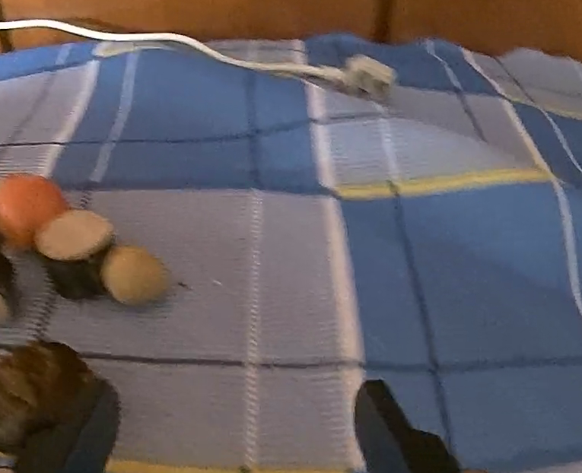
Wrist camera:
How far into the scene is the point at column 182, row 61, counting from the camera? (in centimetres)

30.9 centimetres.

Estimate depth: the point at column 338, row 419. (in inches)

6.3 inches.

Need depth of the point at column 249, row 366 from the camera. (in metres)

0.174 metres.

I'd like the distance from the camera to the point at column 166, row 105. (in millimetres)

295 millimetres.

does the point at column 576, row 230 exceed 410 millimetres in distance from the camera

No.

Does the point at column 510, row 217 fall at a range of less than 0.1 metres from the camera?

No.

